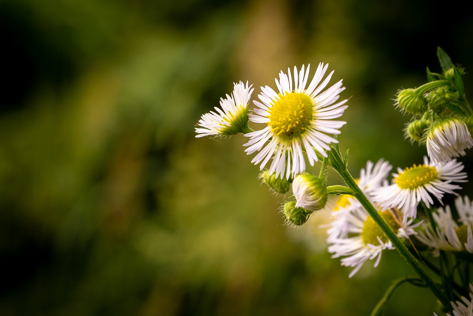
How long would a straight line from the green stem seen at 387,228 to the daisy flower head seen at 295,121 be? 1.9 cm
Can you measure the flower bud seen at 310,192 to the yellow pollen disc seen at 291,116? 1.1 cm
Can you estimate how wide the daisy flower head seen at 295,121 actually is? 1.7 cm
